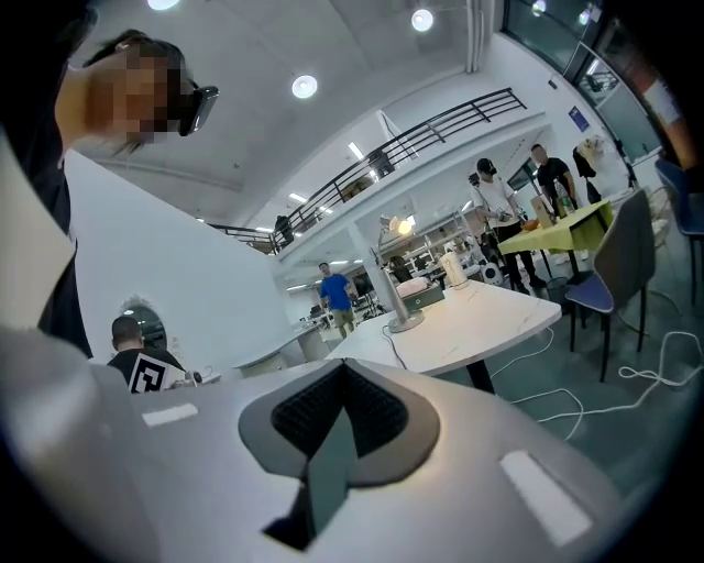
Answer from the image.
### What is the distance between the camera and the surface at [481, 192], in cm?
166.8

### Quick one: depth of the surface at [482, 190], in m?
1.643

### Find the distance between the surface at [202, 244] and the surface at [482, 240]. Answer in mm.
4414

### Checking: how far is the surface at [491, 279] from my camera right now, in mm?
2296

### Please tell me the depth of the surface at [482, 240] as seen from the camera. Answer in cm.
262.4

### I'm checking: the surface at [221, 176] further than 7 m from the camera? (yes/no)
No

